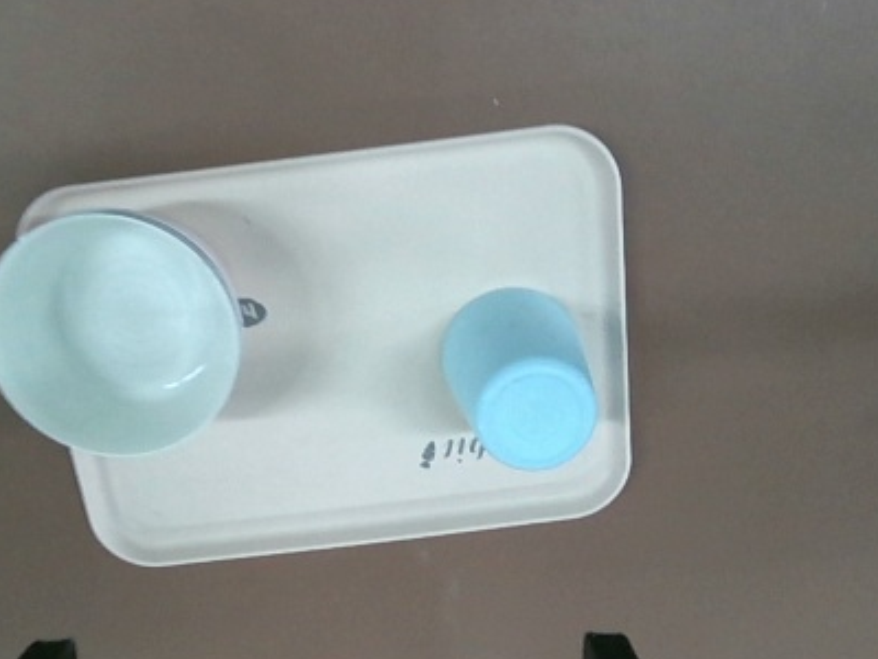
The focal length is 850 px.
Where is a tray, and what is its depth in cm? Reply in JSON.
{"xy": [341, 442], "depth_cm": 47.5}
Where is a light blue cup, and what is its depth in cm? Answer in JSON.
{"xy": [510, 348], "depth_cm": 37.9}
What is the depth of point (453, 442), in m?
0.47
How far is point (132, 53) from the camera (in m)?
0.41
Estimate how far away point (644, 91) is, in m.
0.42
